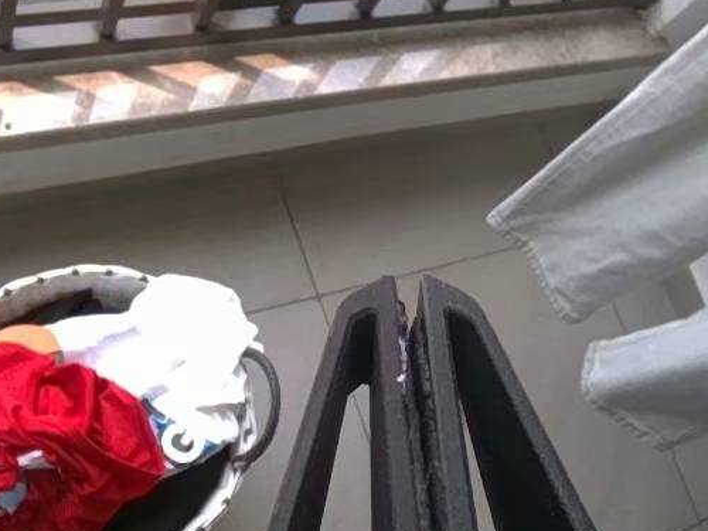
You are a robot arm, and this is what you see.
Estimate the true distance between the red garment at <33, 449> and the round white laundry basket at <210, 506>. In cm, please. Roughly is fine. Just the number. 25
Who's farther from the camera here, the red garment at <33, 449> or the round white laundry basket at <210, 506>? round white laundry basket
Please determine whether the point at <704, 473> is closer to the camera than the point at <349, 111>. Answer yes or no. no
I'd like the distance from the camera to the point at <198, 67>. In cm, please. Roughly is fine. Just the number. 132
